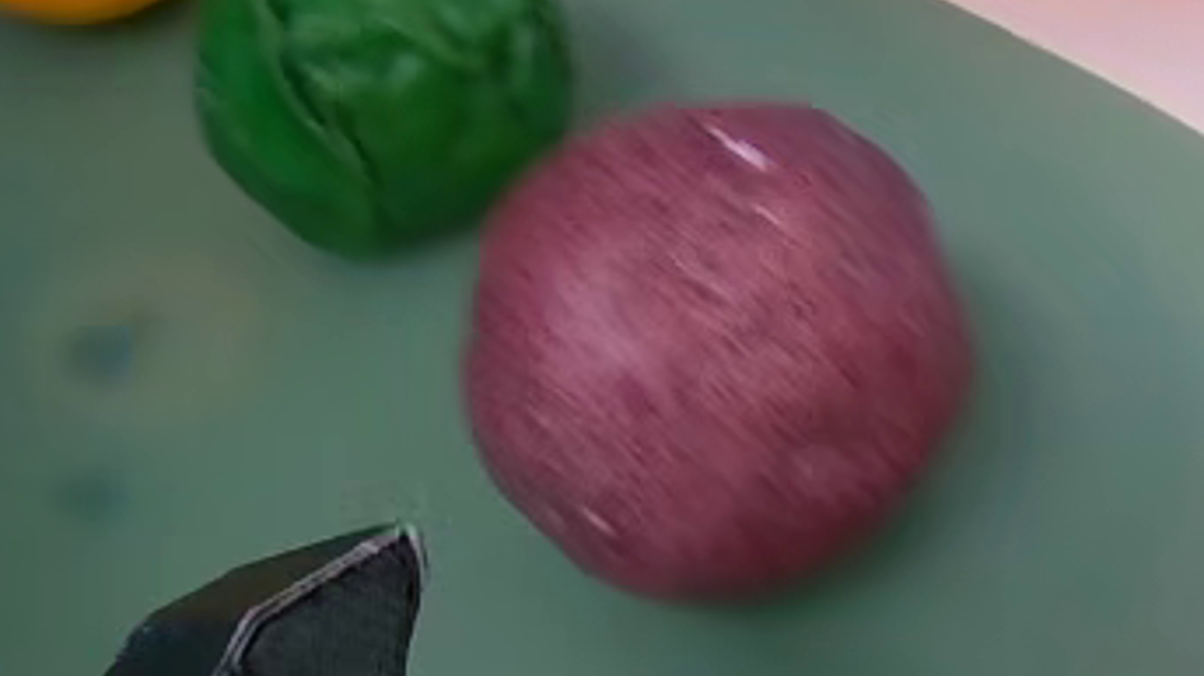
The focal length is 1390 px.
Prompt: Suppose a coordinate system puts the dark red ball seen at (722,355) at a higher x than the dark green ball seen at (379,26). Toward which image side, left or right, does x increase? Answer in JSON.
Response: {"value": "right"}

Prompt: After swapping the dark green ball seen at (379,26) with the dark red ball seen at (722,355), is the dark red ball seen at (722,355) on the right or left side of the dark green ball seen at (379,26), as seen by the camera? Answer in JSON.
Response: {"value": "left"}

